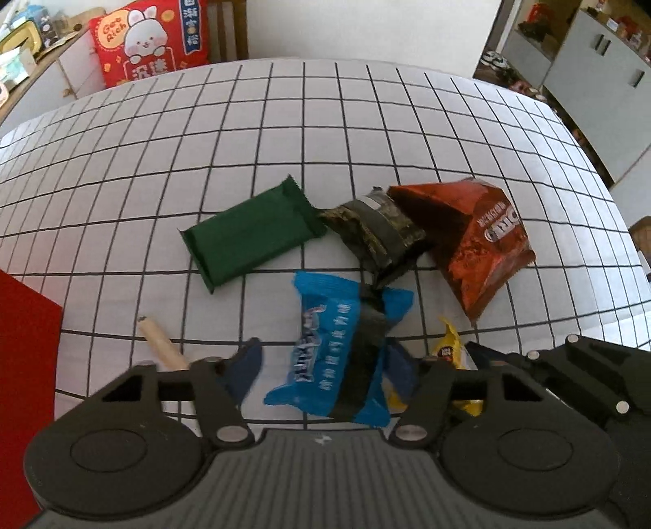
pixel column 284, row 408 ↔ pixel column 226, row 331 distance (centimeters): 5.7
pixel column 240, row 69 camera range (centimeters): 29.2
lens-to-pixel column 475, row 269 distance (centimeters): 16.1
